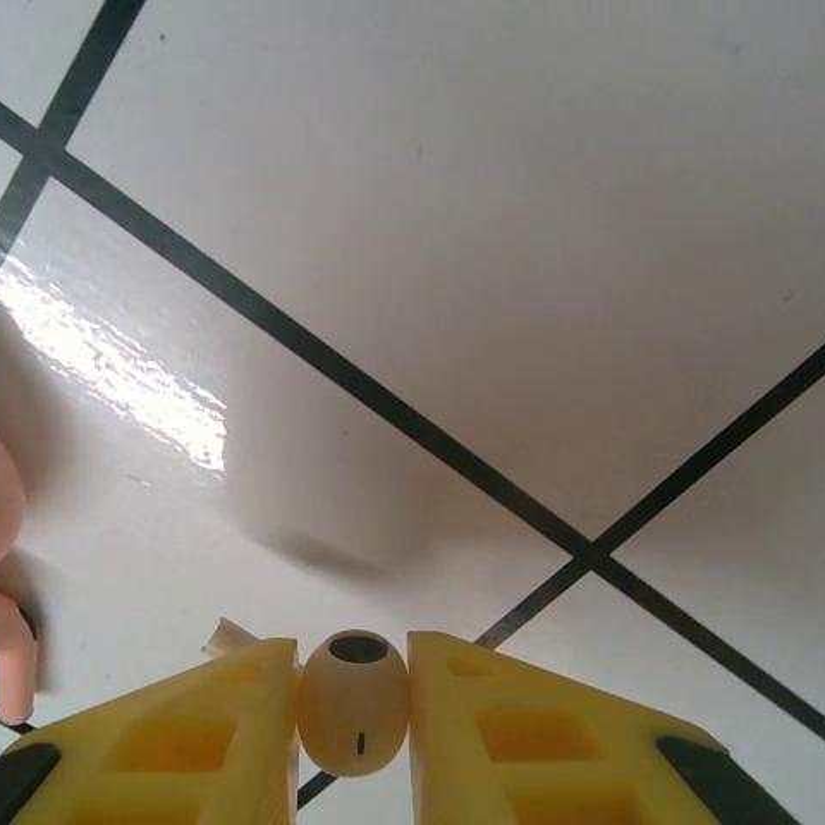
> How far apart are the jaw tips and the earbud? Give it in cm.
1.2cm
